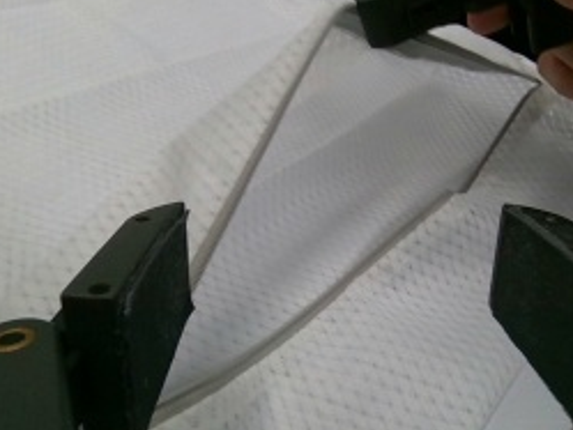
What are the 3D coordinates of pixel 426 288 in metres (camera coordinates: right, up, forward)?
(0.069, -0.036, 0.243)

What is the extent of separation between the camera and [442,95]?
0.381m

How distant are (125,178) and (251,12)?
0.812 ft

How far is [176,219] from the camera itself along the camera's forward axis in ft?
0.327

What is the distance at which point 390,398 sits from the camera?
197 mm

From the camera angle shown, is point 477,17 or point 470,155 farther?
point 470,155

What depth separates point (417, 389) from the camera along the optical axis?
20.1 cm

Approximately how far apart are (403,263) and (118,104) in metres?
0.204

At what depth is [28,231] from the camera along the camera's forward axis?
0.234 meters

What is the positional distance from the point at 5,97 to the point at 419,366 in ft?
0.936

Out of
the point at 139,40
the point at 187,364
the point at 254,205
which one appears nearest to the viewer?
the point at 187,364

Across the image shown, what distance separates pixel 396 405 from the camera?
195 millimetres

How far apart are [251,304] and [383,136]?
165 mm

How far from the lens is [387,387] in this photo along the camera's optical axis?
0.200 m

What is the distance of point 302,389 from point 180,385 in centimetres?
4.7

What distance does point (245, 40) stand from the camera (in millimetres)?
409

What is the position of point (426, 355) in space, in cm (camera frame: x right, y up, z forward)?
(6.1, -6.1, 21.3)

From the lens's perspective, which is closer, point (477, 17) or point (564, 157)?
point (477, 17)

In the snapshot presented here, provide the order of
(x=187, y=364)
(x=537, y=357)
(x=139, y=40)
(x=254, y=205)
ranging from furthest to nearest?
(x=139, y=40), (x=254, y=205), (x=187, y=364), (x=537, y=357)

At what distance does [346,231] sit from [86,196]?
0.135 meters

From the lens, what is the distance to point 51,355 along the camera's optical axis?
0.067 meters

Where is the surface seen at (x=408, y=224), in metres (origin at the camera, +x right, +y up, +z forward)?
(0.067, -0.005, 0.274)
